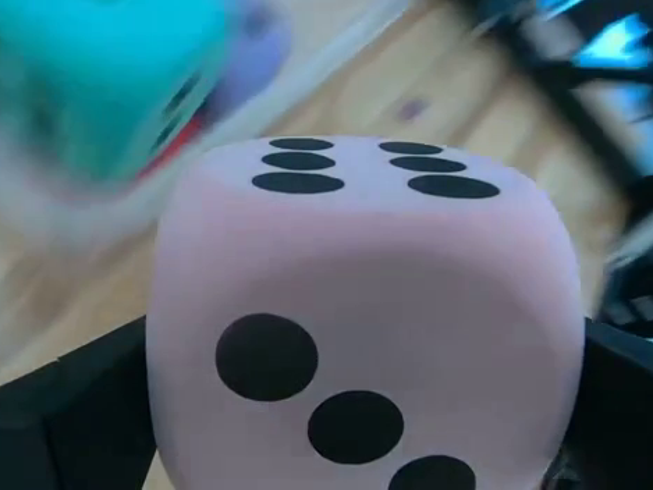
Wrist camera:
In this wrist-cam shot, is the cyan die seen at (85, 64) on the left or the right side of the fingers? left
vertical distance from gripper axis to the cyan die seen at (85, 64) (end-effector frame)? up 60 mm
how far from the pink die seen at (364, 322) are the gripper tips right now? 42 mm
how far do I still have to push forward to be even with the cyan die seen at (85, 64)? 53 mm
